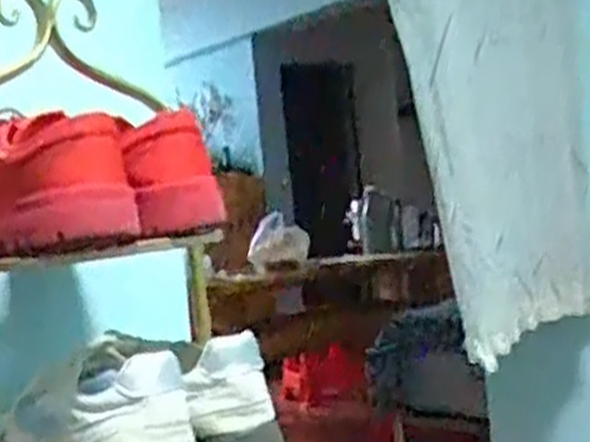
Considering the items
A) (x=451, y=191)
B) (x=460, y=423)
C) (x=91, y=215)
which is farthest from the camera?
(x=460, y=423)

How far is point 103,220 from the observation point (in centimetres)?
64.4

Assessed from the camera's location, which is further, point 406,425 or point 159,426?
point 406,425

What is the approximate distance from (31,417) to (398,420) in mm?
1906

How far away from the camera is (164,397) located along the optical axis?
2.217 feet

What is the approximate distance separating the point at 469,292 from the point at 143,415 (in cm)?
139.2

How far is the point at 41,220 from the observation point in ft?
2.118

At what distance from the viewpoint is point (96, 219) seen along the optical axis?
642 millimetres

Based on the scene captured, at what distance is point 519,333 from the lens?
1938 mm

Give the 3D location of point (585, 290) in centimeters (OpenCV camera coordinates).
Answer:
(63.3, 15.1, 209.5)

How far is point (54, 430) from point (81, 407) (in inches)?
1.14

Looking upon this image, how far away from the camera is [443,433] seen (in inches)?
93.29

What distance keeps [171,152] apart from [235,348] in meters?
0.157

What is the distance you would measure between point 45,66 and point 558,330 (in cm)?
137.7

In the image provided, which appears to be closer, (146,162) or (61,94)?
(146,162)

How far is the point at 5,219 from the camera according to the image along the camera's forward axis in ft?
2.187

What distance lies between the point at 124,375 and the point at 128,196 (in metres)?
0.125

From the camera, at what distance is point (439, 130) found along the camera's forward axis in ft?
5.816

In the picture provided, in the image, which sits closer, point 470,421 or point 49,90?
point 49,90

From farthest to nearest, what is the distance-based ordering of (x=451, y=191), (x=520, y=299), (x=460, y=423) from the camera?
(x=460, y=423), (x=520, y=299), (x=451, y=191)

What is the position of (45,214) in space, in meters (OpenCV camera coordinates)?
(-0.170, -0.005, 0.642)

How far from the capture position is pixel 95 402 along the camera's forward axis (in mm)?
653

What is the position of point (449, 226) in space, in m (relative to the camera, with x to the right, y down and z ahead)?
(0.307, 0.011, 1.904)
